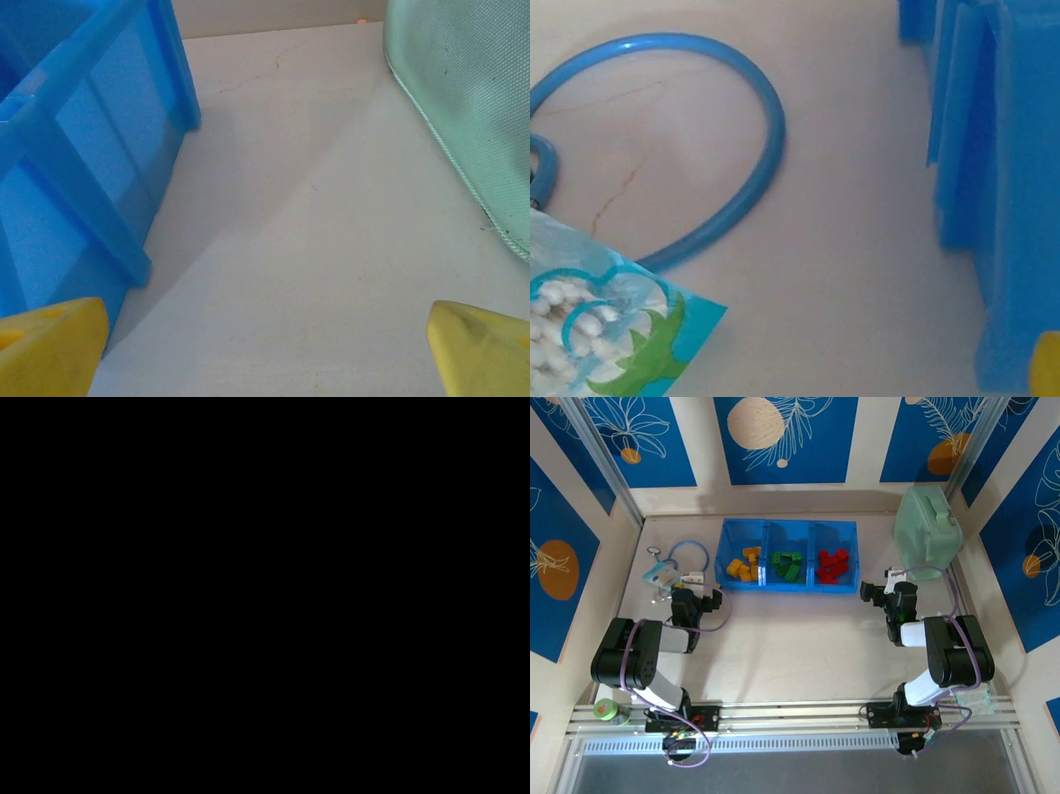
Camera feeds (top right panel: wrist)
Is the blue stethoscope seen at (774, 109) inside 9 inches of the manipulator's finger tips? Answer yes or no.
yes
